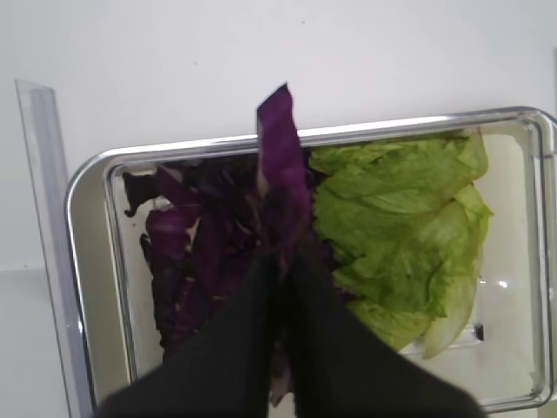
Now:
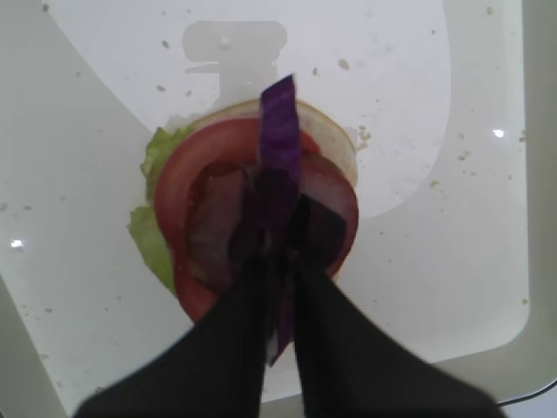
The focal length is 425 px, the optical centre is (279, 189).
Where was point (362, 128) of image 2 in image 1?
out of view
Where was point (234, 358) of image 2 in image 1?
on the gripper
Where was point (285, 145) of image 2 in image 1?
moved
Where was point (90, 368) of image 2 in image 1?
out of view
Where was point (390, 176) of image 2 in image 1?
out of view
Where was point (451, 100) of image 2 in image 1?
out of view
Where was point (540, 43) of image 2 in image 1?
out of view
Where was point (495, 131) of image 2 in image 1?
out of view
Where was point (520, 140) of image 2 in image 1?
out of view
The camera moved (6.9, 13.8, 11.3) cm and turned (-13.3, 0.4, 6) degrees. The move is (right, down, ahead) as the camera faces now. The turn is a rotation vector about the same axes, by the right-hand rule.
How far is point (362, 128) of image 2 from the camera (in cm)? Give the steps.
Match in image 1: out of view, so can't triangulate
Depth ≈ 17.7 cm
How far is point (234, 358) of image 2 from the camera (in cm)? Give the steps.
Match in image 1: it moves with the camera, so can't triangulate
Depth ≈ 6.9 cm
